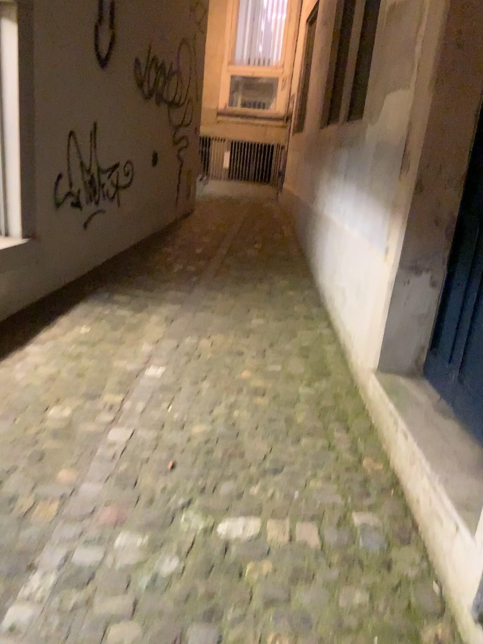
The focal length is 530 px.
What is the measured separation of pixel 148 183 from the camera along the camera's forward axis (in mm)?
4766

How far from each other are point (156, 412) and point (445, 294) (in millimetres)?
1324

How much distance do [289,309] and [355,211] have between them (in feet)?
2.81

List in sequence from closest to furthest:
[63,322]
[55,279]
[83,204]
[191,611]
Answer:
[191,611]
[63,322]
[55,279]
[83,204]

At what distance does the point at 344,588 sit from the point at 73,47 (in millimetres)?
3097

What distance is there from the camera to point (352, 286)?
2820 millimetres

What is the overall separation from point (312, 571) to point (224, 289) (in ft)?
8.08

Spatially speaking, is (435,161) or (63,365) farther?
(63,365)

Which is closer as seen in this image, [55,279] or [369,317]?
[369,317]

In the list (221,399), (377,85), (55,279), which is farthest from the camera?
(55,279)

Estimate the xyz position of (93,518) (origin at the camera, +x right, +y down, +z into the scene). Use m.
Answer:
(-0.46, 0.63, 1.66)

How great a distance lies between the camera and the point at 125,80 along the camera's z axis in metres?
3.95

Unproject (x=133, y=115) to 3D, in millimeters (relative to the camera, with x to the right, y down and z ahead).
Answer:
(-847, -1574, 4207)

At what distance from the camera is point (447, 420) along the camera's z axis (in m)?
2.00

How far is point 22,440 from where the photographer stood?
78.3 inches

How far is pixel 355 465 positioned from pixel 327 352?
1009 mm

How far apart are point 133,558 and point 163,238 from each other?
3.67m

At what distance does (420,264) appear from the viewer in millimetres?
2205

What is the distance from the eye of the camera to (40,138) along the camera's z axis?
2943mm

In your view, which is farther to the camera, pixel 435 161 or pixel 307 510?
pixel 435 161

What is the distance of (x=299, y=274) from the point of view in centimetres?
431

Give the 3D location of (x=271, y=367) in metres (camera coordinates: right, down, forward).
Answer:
(0.16, 0.27, 2.73)

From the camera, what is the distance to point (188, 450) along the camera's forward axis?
2.02 meters
